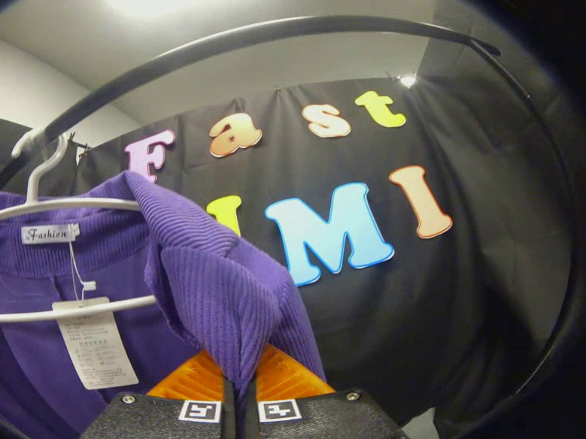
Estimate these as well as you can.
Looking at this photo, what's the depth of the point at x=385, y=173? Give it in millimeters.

Around 818 millimeters.

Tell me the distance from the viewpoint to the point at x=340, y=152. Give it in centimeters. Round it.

The point at x=340, y=152 sits about 87 centimeters away.

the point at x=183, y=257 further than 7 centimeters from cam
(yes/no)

yes

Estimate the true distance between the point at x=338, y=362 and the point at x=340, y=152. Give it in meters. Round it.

That's roughly 0.80 meters.

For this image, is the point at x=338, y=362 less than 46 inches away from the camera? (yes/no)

yes

